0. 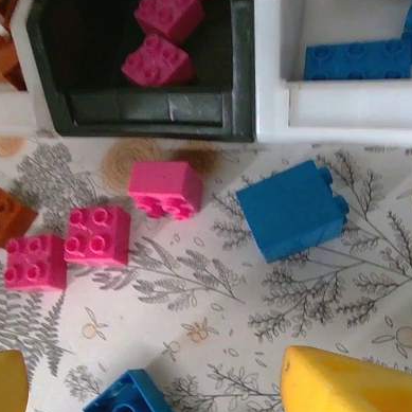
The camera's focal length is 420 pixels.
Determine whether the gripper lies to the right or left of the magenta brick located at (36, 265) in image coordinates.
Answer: Right.
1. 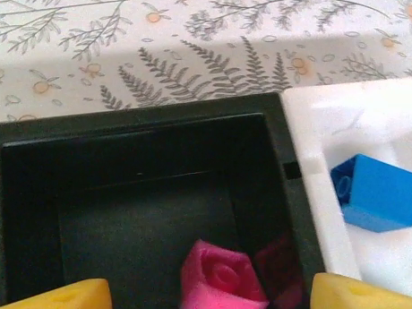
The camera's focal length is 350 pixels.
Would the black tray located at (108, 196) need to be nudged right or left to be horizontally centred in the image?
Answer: Right.
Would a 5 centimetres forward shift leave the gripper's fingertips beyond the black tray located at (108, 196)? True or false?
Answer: False.
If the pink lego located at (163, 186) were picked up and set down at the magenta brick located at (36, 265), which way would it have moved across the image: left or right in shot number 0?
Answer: Left.
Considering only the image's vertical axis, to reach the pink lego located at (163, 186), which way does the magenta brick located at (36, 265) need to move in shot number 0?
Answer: Up.
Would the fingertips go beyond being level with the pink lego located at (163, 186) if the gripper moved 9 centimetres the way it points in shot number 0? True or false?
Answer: False.
